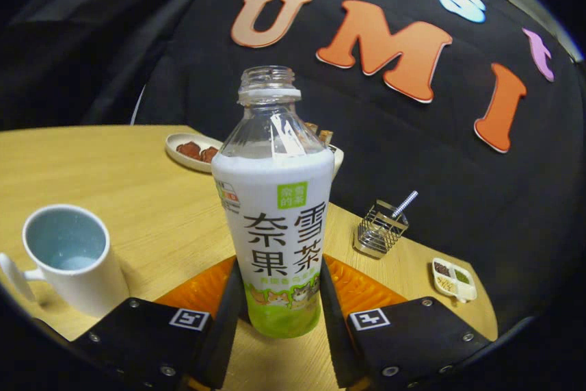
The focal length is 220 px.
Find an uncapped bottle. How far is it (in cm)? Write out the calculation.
Location: (277, 219)
Edge pixels: (219, 194), (326, 208)
Span in pixels = √((326 − 219)² + (208 − 194)²) = 108 px
Physical span ≈ 4.7 cm
Depth = focal length × physical span / span in pixels = 220 × 4.7 / 108 = 9.6 cm
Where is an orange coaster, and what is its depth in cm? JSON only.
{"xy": [360, 289], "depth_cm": 9.5}
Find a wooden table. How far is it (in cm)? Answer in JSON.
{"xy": [140, 192], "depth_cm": 27.8}
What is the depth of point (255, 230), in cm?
9.2
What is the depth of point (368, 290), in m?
0.09
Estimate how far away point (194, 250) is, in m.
0.21
